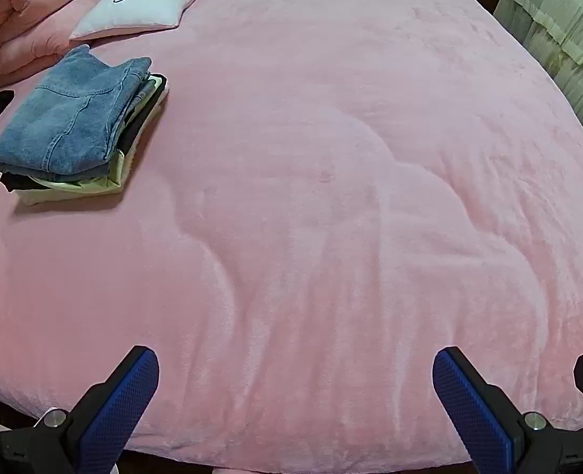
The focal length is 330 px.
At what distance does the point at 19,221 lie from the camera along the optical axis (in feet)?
1.516

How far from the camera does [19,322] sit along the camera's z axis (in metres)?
0.368

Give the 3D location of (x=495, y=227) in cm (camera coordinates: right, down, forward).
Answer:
(29.4, -1.7, 40.9)

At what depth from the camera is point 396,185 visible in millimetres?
449

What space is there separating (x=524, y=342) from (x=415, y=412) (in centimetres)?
17.4

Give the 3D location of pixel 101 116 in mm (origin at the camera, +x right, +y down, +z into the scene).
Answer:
(-300, -195, 434)

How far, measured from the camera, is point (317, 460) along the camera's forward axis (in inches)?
12.01

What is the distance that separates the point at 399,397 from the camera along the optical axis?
1.034 feet

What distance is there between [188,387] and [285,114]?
17.42 inches

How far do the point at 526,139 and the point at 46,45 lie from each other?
1374 millimetres

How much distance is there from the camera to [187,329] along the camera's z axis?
0.364 m

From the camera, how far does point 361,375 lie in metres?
0.329

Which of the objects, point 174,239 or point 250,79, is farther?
point 250,79

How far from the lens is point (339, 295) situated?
0.376 meters

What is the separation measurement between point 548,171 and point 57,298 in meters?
0.837

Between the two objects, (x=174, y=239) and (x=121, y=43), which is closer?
(x=174, y=239)

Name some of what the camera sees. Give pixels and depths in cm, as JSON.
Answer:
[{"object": "white pillow", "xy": [139, 11], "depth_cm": 76.9}, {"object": "pink bed", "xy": [347, 163], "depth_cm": 47.3}]

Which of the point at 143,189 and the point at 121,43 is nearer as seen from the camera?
the point at 143,189
